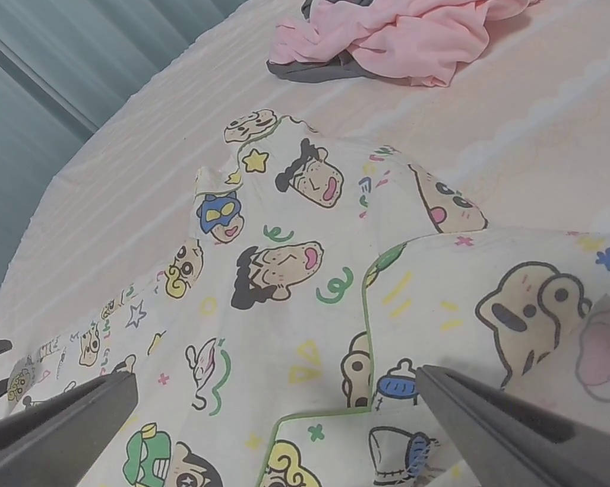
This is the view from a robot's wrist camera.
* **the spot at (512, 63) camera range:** 7.2 inches
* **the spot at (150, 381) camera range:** 7.4 inches
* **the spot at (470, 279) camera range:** 4.4 inches
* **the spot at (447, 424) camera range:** 3.1 inches
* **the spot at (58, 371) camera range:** 10.4 inches
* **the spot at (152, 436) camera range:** 6.6 inches
